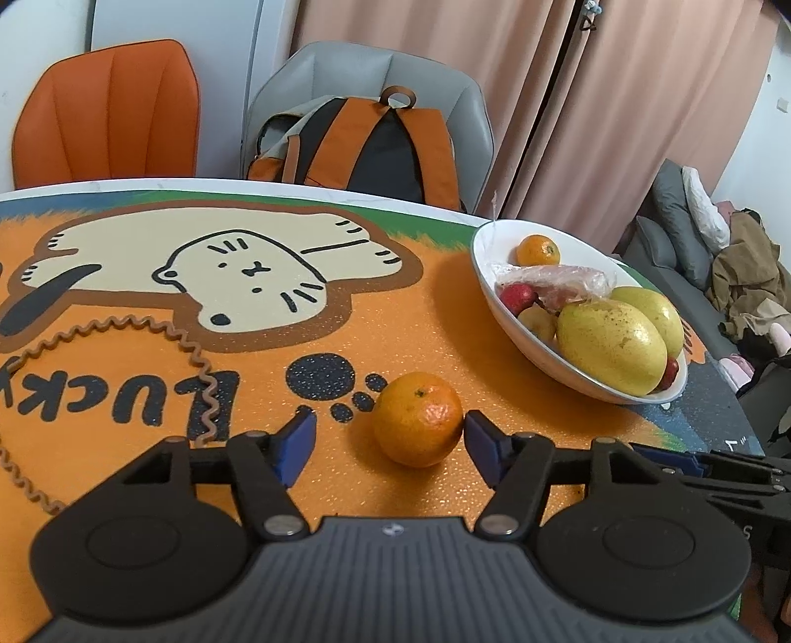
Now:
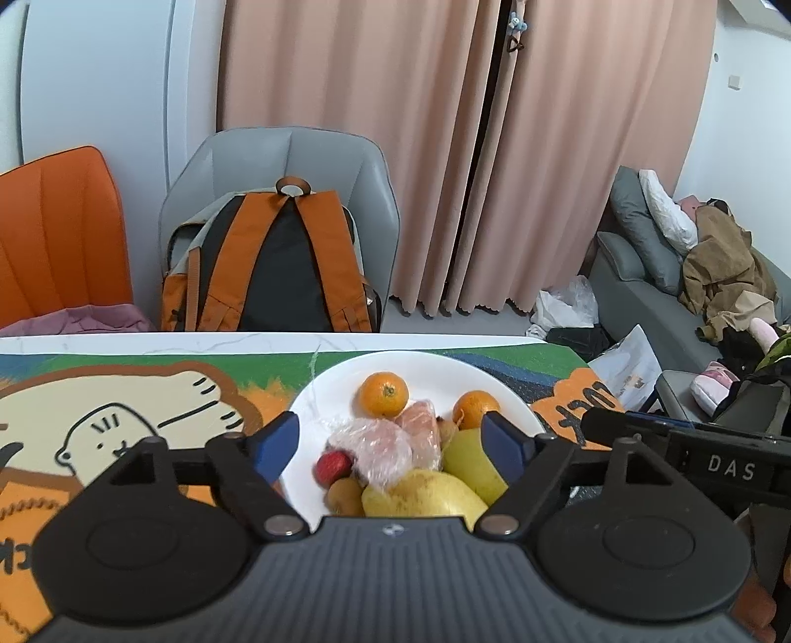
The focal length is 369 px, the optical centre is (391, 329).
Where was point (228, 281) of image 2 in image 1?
[329, 168]
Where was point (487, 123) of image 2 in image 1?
[551, 93]
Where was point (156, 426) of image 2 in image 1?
[299, 252]
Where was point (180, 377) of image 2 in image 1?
[319, 217]
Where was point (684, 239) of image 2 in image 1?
[717, 238]
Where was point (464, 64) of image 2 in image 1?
[539, 33]
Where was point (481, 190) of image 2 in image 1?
[537, 153]
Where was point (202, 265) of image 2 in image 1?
[301, 150]
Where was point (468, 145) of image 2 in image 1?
[532, 110]
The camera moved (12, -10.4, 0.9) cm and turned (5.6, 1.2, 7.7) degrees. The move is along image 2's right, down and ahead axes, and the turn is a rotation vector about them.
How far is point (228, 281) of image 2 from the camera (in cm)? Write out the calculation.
Match in image 1: (329, 168)
Lens distortion: too large to triangulate
Depth by eye ≈ 53.0 cm
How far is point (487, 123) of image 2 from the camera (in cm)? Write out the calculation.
Match in image 1: (551, 93)
Lens distortion: too large to triangulate
Depth by eye ≈ 126.0 cm
